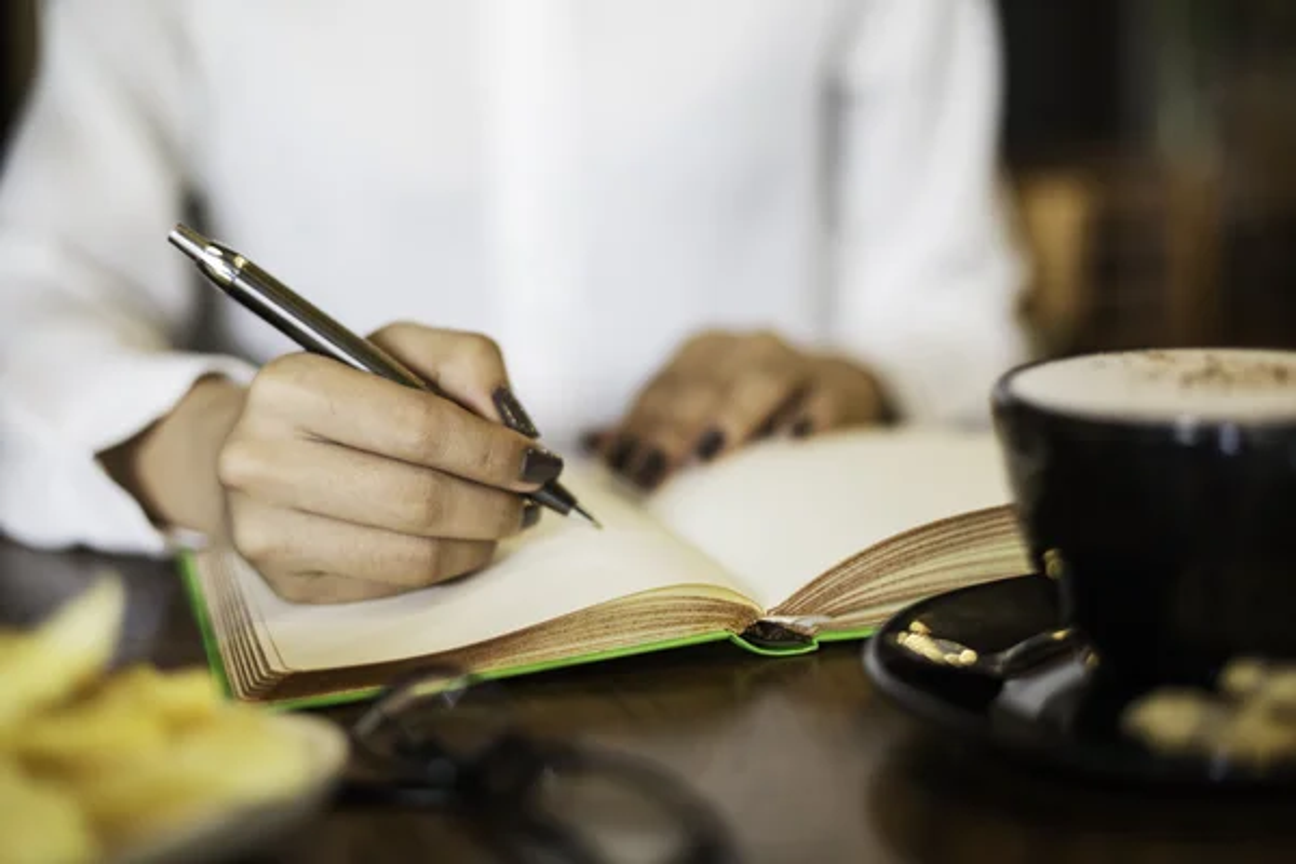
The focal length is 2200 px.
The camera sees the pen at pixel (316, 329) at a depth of fifty-six centimetres.
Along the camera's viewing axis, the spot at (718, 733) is forty-nine centimetres out.
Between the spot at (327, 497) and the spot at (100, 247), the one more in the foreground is the spot at (327, 497).
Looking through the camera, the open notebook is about fifty-four centimetres away.
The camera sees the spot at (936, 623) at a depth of fifty-one centimetres.
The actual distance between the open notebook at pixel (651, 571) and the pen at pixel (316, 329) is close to eleven centimetres.
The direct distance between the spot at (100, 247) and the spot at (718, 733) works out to forty-one centimetres.
